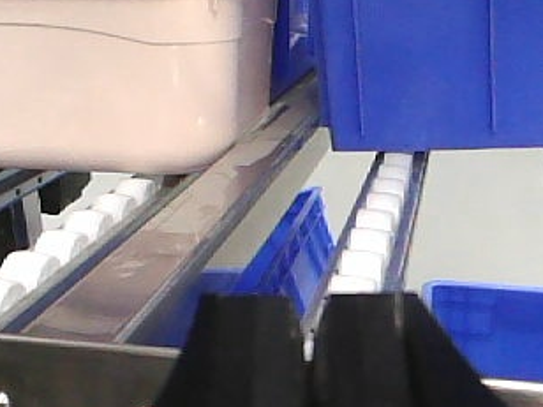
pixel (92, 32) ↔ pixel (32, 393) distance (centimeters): 31
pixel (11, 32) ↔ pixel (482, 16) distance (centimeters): 33
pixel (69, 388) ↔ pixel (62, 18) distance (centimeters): 32
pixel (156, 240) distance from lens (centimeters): 44
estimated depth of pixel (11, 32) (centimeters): 59
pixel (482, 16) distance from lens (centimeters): 62
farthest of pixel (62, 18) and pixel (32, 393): pixel (62, 18)
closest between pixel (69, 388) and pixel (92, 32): pixel (69, 388)
